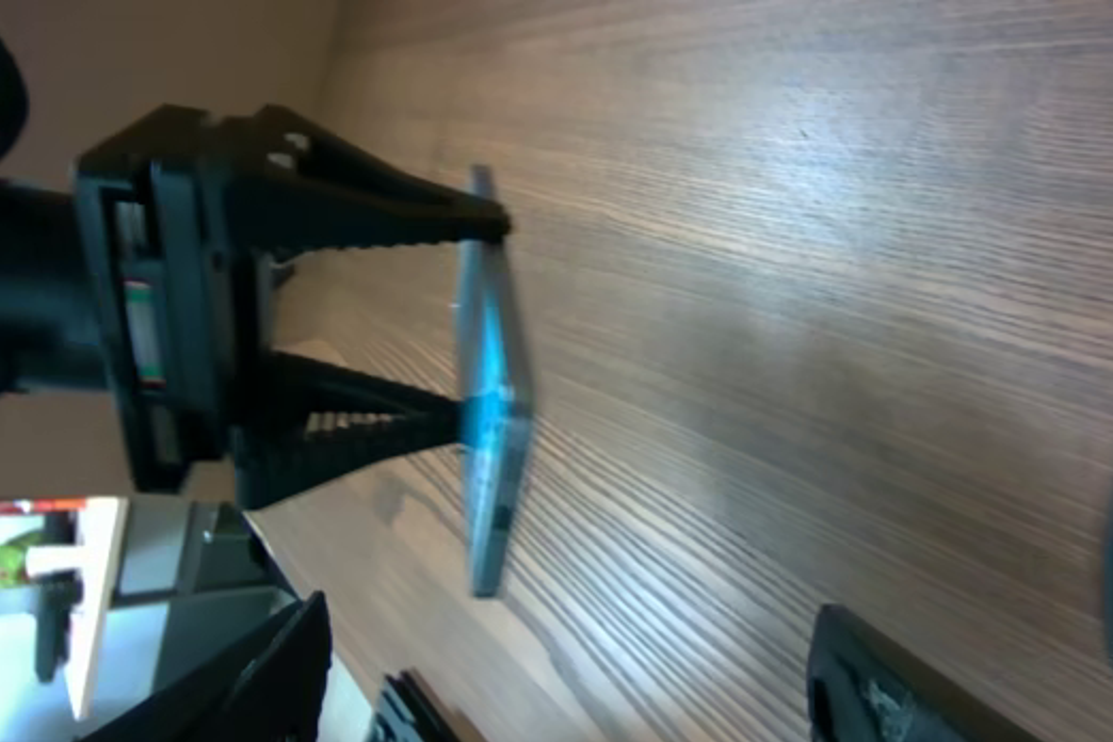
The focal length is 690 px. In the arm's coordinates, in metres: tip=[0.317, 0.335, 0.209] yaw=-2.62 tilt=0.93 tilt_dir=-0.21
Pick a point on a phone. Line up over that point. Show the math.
Phone: pixel (493, 350)
Where the gripper would land: (998, 539)
Error right in the image ≈ -0.065 m
Error up in the image ≈ 0.053 m
Image right, in the arm's axes = (cos(yaw), sin(yaw)) = (cos(-2.62), sin(-2.62)) = (-0.867, -0.498)
Image up, in the arm's axes = (-sin(yaw), cos(yaw)) = (0.498, -0.867)
Move = error right · image right + error up · image up = -0.065 · (-0.867, -0.498) + 0.053 · (0.498, -0.867) = (0.083, -0.014) m
Goal = tip + move = (0.317, 0.335) + (0.083, -0.014) = (0.400, 0.321) m
Length of the move = √(0.083² + (-0.014)²) = 0.084 m
Already lined up (within 0.02 m)? 0.084 ≥ 0.02, so no
